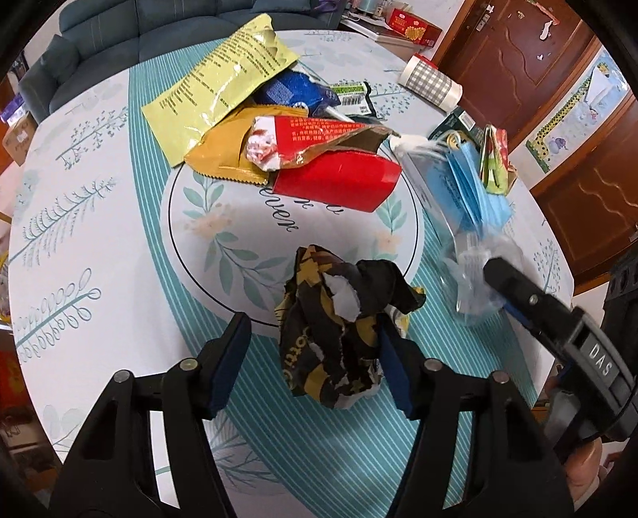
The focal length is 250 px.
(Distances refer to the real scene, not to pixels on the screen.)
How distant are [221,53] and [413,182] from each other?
199 mm

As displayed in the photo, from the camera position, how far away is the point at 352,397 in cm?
9.2

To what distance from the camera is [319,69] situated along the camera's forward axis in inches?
9.47

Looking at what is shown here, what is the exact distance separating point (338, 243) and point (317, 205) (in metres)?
0.03

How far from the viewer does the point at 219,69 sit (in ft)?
0.48

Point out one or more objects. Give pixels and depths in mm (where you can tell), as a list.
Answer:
- crumpled black-and-gold wrapper (339, 326): 97 mm
- counter (99, 238)

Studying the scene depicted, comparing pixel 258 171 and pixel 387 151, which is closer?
pixel 258 171

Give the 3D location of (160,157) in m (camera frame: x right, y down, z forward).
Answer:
(-0.118, -0.072, 0.152)

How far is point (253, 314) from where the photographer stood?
0.13 meters

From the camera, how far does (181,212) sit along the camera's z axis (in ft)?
0.46

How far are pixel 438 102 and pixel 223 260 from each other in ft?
1.03

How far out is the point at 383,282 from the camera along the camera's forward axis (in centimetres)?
10.6

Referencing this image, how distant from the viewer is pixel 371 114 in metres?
0.21

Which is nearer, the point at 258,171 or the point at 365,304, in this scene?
the point at 365,304

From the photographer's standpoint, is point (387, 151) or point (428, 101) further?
point (428, 101)

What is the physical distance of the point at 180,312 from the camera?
0.12 meters

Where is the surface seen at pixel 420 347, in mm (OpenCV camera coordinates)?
(69, 62, 139)

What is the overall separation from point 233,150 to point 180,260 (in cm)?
7.6
